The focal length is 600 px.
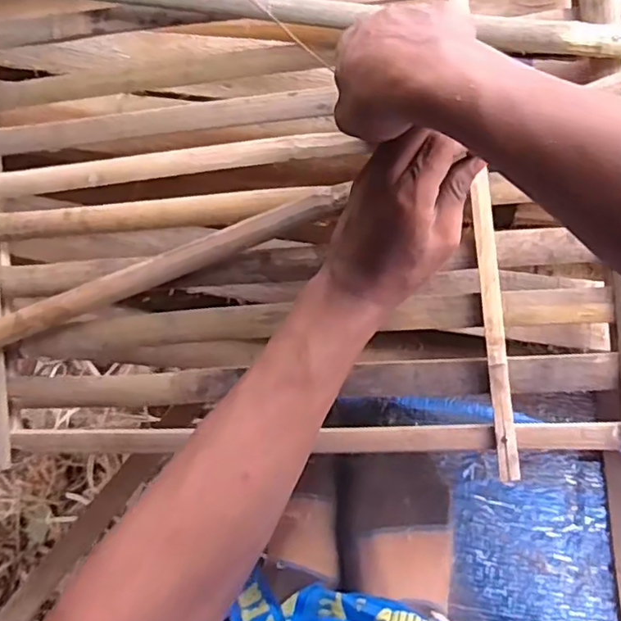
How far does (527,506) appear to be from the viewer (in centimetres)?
50.5

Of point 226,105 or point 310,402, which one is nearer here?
point 310,402

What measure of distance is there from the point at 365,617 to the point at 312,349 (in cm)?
20.5

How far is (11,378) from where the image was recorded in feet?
1.608

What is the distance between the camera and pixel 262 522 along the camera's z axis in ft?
1.119

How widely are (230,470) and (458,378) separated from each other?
6.34 inches

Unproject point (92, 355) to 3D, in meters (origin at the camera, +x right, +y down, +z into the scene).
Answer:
(-0.154, 0.028, 0.475)

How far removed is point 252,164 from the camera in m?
0.423

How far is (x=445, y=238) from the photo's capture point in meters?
0.352

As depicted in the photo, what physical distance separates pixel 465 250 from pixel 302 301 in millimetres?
113

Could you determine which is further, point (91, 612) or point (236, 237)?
point (236, 237)

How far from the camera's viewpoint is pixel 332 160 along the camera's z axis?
0.418 meters

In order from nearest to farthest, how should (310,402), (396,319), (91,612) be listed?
(91,612) < (310,402) < (396,319)

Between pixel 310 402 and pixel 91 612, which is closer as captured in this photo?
pixel 91 612

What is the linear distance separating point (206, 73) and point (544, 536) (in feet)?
1.480

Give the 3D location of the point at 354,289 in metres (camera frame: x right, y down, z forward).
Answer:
(0.028, -0.015, 0.358)

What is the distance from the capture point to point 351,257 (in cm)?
35.9

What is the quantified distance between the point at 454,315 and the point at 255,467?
0.525ft

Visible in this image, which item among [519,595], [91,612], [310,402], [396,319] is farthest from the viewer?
[519,595]

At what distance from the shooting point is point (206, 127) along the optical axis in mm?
438

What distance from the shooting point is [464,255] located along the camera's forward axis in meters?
0.385

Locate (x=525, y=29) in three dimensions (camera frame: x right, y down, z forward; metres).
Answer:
(0.140, -0.183, 0.350)

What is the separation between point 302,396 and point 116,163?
230 mm
